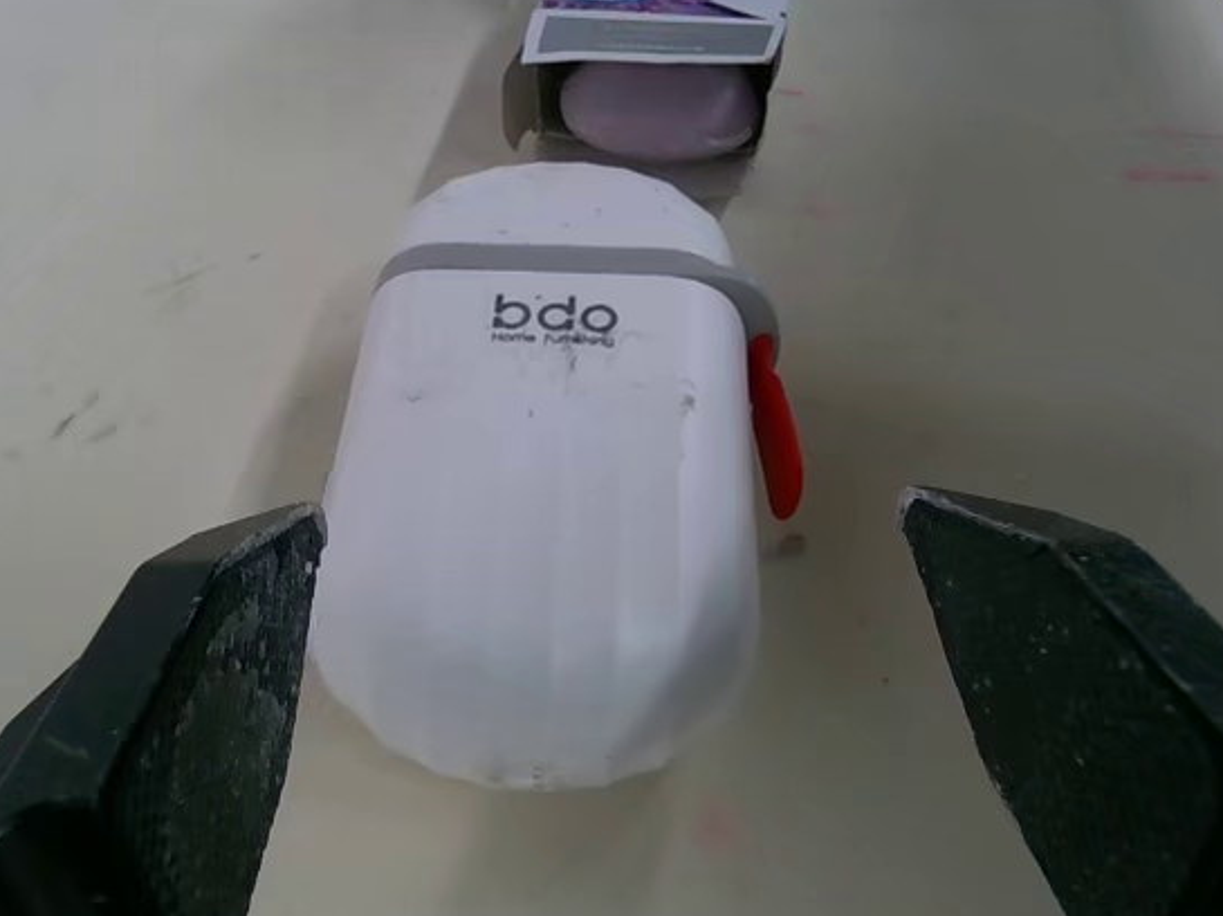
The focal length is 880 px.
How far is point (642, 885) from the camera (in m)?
0.12
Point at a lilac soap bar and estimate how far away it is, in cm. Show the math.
Location: (636, 111)
Opposite edges: (561, 111), (759, 115)
Span in pixels = sqrt((759 - 561)^2 + (115 - 111)^2) = 198 px
Real span: about 4.8 cm
Depth = focal length * real span / span in pixels = 880 * 4.8 / 198 = 21.3 cm
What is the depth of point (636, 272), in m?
0.15
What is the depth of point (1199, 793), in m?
0.06
